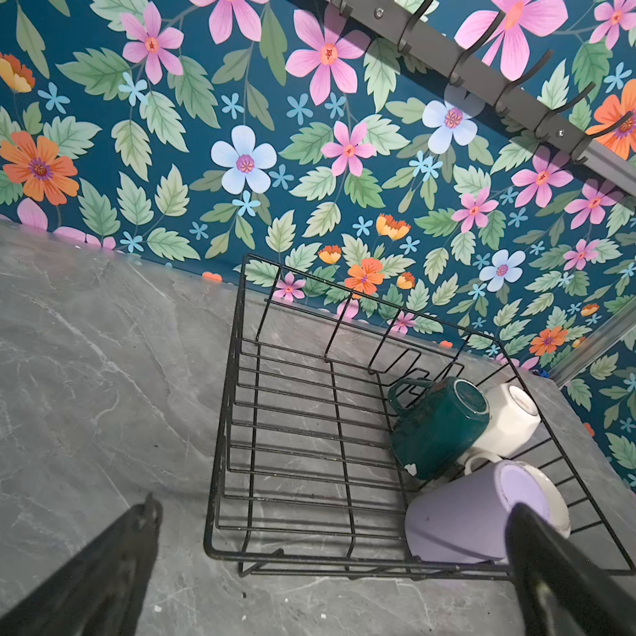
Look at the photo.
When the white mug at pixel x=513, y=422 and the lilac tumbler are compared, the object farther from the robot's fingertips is the white mug.
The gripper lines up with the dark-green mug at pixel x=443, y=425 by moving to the right.
